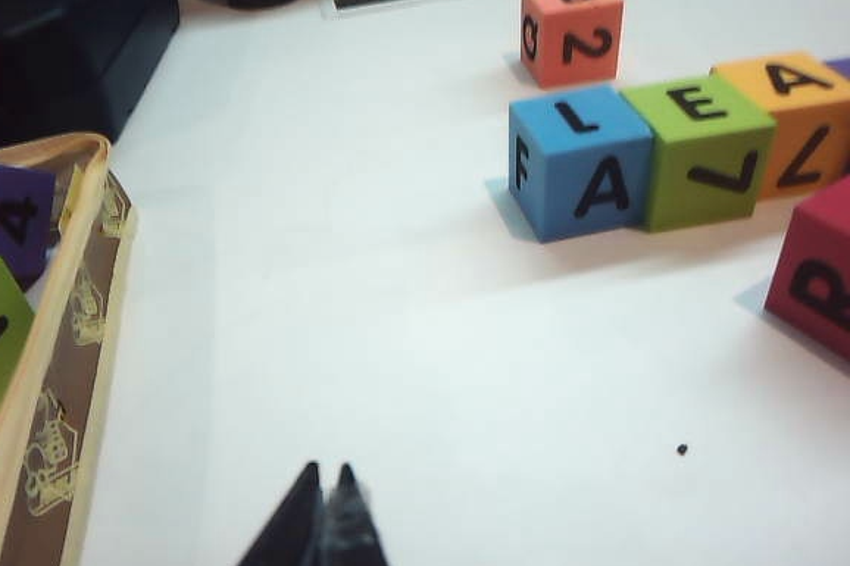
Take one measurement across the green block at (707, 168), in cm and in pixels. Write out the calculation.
True size ≈ 6.8 cm
Edge pixels: (693, 79), (716, 221)
Apparent size = sqrt((716 - 693)^2 + (221 - 79)^2) = 144 px
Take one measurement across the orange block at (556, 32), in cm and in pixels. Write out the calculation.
True size ≈ 6.4 cm
Edge pixels: (521, 32), (619, 32)
Apparent size = 619 - 521 = 98 px
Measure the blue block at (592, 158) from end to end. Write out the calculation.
True size ≈ 6.9 cm
Edge pixels: (510, 174), (650, 148)
Apparent size = sqrt((650 - 510)^2 + (174 - 148)^2) = 142 px
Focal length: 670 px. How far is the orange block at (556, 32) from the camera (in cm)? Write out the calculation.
Distance = focal length * true size / apparent size = 670 * 6.4 / 98 = 43.8 cm
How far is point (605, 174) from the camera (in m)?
0.297
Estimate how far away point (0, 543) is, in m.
0.174
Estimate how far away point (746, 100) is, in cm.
30.2
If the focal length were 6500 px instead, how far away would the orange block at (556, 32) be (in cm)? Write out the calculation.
Distance = focal length * true size / apparent size = 6500 * 6.4 / 98 = 424.5 cm
